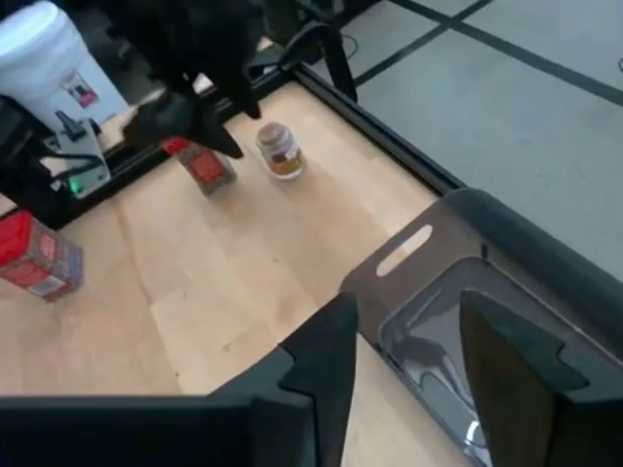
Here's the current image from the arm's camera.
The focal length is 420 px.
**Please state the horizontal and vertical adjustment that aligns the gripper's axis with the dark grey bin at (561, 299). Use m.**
Right 0.137 meters / down 0.103 meters.

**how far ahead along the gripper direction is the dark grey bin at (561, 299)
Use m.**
0.185 meters.

